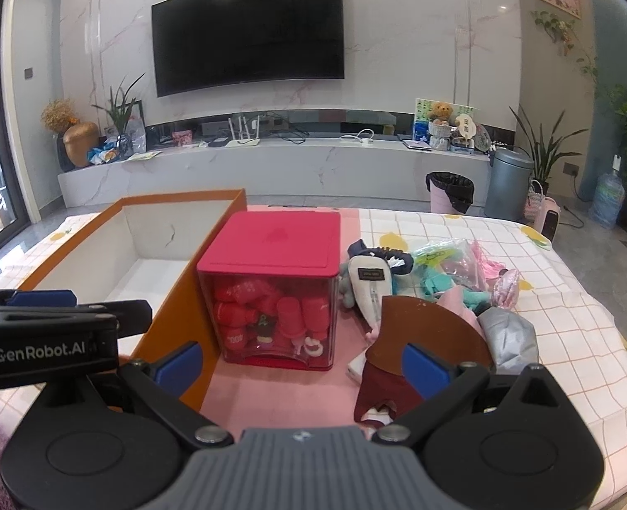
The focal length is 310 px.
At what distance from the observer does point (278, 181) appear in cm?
173.7

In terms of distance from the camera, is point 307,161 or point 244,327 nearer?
point 244,327

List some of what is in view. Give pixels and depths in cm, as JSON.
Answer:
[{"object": "pink mat", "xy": [266, 389], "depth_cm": 26.8}, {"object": "grey pouch", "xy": [511, 335], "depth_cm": 23.2}, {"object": "red lid", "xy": [271, 243], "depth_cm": 26.8}]

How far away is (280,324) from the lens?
0.266 meters

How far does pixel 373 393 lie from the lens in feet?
0.818

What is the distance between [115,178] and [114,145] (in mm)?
272

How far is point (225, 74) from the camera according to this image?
1.557m

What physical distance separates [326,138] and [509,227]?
4.648 feet

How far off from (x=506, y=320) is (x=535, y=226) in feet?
4.870

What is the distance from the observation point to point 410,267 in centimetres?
38.7

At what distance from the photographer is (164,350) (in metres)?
0.193

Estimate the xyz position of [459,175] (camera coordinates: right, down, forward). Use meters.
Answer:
(0.750, -0.412, 1.439)

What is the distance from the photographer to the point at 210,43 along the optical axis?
1.446 m

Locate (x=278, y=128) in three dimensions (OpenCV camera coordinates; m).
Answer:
(-0.208, -0.776, 1.794)

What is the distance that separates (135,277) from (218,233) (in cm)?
21.3

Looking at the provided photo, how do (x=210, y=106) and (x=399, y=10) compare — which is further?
(x=210, y=106)

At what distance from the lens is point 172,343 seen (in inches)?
8.04
